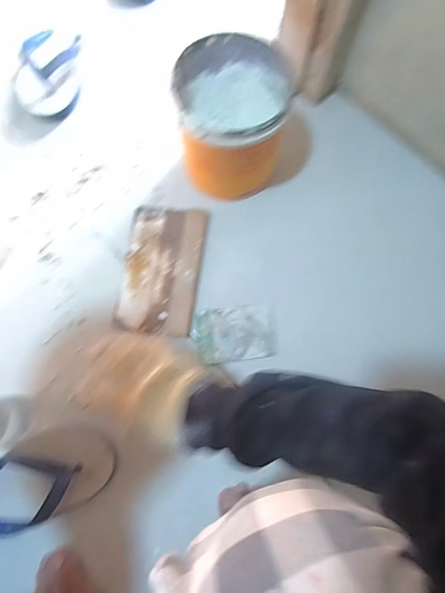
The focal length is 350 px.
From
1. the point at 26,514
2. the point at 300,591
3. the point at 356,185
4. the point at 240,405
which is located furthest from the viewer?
the point at 356,185

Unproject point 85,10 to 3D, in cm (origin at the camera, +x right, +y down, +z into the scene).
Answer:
(-24.6, -51.4, 62.8)

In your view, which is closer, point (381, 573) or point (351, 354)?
point (381, 573)

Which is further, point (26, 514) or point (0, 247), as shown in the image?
point (0, 247)

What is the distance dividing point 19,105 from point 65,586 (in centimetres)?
70.0

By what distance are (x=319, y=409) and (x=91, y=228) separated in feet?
1.44

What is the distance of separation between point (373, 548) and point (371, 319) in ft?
1.40

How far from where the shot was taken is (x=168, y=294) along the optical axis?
0.52 m

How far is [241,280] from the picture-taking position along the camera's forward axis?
578 mm

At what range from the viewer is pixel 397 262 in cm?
56.5

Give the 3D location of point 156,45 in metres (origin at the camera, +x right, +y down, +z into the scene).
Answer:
(-0.114, -0.433, 0.605)

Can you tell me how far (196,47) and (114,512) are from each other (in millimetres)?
611

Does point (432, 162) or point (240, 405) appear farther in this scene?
point (432, 162)

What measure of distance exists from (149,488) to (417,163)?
2.129ft

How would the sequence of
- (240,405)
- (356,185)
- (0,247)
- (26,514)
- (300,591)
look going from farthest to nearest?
(356,185) → (0,247) → (26,514) → (240,405) → (300,591)

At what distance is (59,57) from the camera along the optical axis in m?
0.57

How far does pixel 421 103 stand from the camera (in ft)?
1.78

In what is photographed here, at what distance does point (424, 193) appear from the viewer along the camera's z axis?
57.0 cm

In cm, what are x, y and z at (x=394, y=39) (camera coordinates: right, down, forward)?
(25.3, -37.9, 51.5)

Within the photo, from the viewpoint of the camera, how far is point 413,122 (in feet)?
1.88

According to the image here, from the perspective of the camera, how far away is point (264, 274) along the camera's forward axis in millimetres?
581

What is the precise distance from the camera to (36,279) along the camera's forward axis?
1.764 ft

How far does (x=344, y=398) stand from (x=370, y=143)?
1.630 ft
